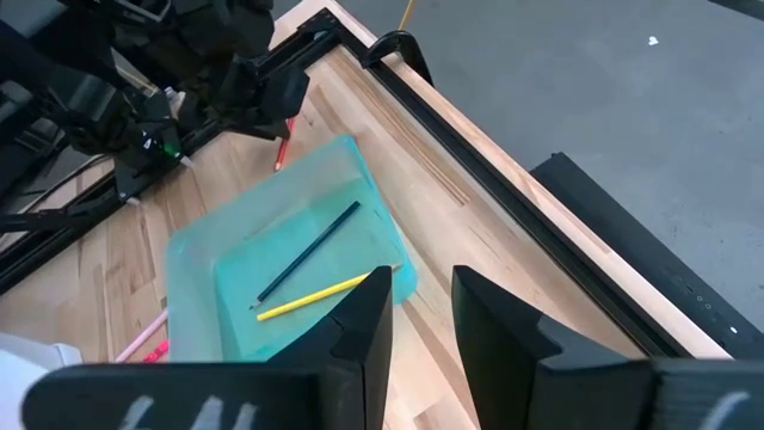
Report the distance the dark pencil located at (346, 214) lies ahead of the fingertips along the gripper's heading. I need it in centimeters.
33.9 centimetres
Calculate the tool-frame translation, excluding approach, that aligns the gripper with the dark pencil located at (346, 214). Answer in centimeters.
6.3 centimetres left, then 10.5 centimetres down
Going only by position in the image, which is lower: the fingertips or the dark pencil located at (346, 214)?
the fingertips
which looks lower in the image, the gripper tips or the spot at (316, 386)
the spot at (316, 386)
